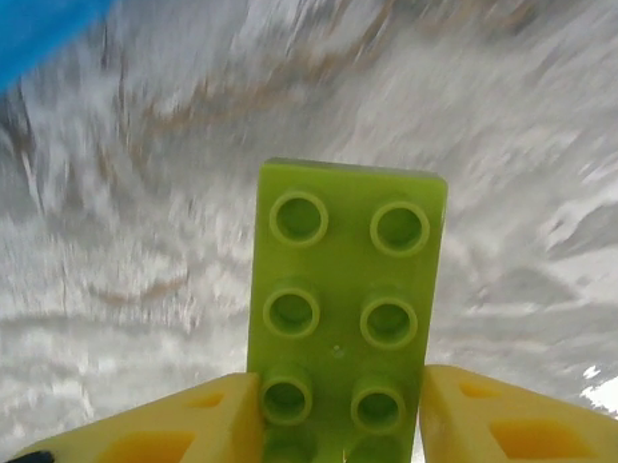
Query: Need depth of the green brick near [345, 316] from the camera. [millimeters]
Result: about 92 millimeters
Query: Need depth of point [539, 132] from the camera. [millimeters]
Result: about 166 millimeters
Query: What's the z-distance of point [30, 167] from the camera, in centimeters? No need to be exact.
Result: about 20 centimeters
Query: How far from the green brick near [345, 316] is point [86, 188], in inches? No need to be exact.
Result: about 6 inches
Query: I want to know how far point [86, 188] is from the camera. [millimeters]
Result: about 199 millimeters
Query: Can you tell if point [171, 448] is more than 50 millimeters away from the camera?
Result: yes
